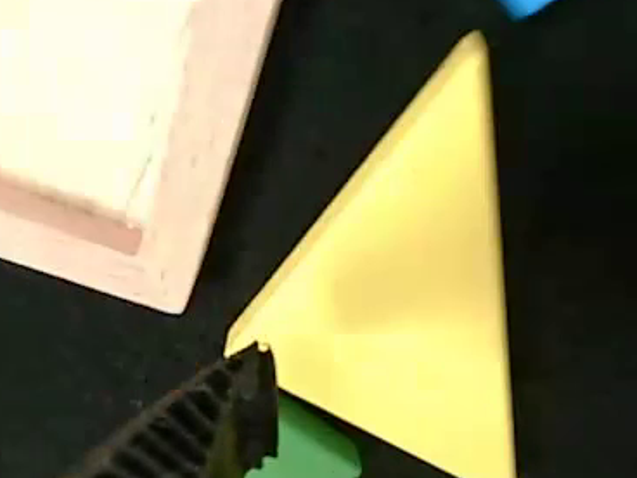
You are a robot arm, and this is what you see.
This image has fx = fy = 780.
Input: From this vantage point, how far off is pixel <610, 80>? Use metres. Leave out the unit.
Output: 0.120
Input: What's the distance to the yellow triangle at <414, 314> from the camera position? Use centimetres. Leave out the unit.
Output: 13.9
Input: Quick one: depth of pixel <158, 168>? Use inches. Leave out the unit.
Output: 5.2
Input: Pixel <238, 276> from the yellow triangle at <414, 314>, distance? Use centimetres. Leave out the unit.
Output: 3.4
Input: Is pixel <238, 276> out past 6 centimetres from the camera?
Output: Yes
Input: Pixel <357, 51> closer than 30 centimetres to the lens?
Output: Yes
